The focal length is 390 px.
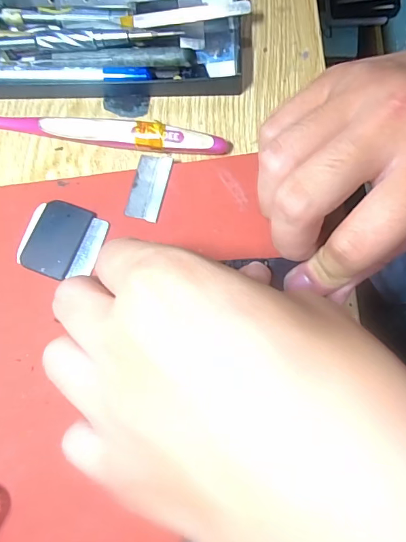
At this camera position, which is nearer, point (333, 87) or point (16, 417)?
point (333, 87)

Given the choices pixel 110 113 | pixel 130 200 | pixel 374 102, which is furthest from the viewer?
pixel 110 113

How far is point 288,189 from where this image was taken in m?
0.149

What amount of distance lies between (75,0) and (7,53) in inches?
2.05

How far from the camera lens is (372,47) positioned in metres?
0.671

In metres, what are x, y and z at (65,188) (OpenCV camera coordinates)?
(-0.076, -0.046, 0.218)

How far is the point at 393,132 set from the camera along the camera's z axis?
142 millimetres

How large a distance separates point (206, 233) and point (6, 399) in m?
0.129

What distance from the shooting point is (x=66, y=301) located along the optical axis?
147 millimetres

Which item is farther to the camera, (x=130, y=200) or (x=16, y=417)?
(x=130, y=200)

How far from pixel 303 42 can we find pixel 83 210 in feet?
0.584

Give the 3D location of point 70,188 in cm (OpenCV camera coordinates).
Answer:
(-7.3, -4.6, 21.8)

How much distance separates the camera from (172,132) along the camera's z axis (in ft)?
0.719

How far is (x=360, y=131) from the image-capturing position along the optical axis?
144 millimetres

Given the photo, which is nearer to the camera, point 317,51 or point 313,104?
point 313,104

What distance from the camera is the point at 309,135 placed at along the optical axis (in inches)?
6.06

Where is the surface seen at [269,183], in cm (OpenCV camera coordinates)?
(2.8, -3.7, 16.4)

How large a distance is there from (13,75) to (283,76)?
6.49 inches

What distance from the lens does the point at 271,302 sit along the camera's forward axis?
0.108 metres

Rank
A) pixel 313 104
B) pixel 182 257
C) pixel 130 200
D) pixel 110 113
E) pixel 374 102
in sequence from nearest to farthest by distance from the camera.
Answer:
pixel 182 257 < pixel 374 102 < pixel 313 104 < pixel 130 200 < pixel 110 113

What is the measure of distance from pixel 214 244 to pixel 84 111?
120 mm

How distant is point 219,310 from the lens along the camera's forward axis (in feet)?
0.345

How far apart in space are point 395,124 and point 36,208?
176 mm
